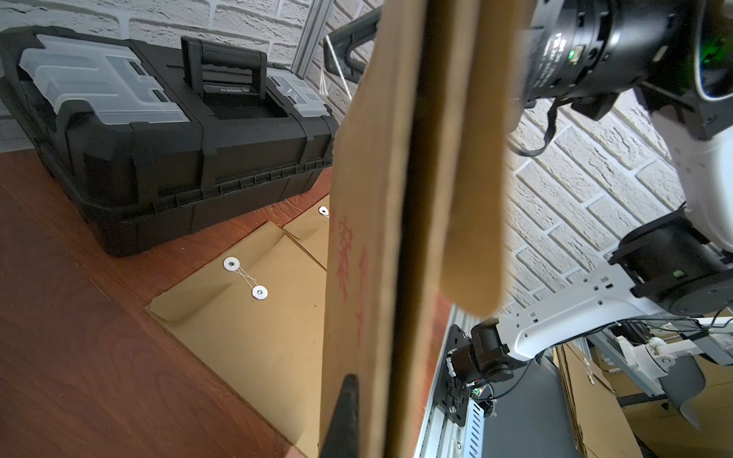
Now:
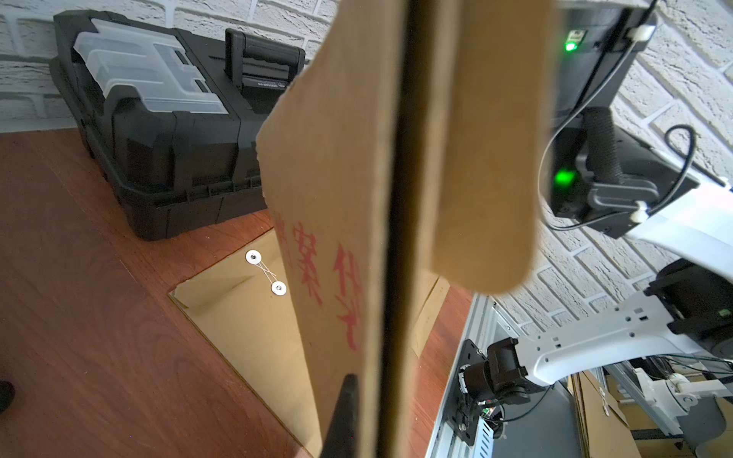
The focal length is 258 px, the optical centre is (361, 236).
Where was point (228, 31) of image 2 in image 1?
[183, 39]
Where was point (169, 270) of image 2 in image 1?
[143, 284]
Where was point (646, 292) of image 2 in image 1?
[610, 261]
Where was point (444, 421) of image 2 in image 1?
[435, 406]
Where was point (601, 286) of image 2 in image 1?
[575, 260]
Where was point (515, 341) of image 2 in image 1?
[496, 321]
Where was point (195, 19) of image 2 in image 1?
[152, 29]
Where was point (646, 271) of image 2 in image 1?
[614, 241]
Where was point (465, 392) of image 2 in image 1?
[453, 375]
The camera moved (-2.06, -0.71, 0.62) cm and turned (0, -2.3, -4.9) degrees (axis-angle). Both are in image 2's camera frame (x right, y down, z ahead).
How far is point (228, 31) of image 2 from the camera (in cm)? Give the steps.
In image 1: (183, 39)
Lens distortion: small, but non-square pixels can throw off triangulation
Estimated depth: about 31.5 cm
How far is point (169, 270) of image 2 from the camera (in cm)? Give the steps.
In image 1: (143, 284)
Lens distortion: small
Without the rotation = (143, 284) rotated by (0, 2.3, 4.9) degrees = (157, 265)
Shift in x = 157 - 169 = -12 px
Pixels from centre = 157 - 361 = -204 px
Depth = (focal length * move right - pixels from centre * move ahead) / shift = (258 * (-2.06) - (-204) * 0.62) / (-12) = (-531.48 - (-126.48)) / (-12) = -405 / (-12) = 33.8 cm
